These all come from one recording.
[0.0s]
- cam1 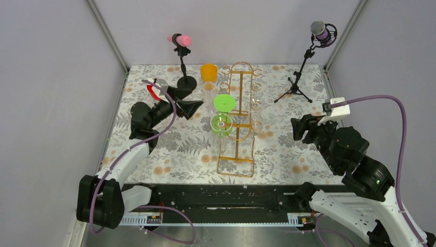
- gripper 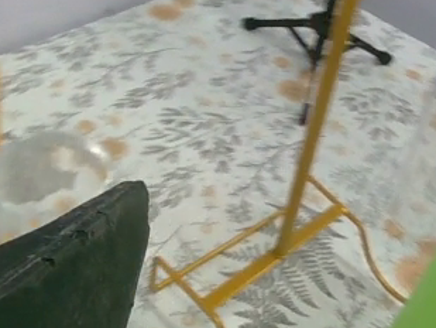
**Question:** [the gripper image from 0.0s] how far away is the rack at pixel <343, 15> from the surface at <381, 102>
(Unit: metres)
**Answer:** 0.403 m

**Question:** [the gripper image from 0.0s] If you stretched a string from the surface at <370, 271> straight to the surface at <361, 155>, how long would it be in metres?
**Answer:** 0.149 m

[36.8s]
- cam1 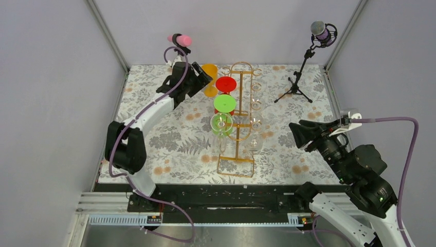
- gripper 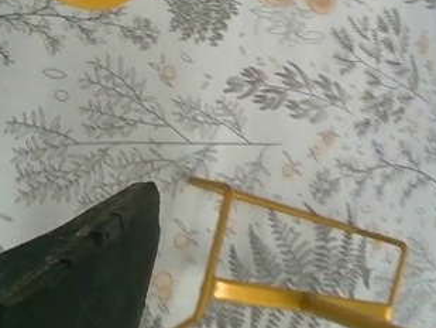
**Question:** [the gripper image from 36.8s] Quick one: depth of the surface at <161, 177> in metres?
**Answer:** 0.352 m

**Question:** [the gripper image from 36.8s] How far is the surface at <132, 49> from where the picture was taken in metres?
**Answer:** 0.335 m

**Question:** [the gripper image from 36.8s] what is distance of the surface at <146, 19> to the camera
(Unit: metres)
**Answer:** 0.338 m

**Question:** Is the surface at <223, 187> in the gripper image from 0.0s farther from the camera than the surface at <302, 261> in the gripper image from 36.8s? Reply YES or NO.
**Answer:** YES

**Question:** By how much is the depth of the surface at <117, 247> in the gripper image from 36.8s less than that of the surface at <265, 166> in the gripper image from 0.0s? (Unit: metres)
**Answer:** 0.466 m

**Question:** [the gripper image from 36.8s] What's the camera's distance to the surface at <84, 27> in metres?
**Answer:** 0.320 m

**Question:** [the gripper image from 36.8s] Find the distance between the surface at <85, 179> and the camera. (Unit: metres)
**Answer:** 0.328 m

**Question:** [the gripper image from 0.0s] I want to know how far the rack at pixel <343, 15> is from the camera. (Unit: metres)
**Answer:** 0.310 m

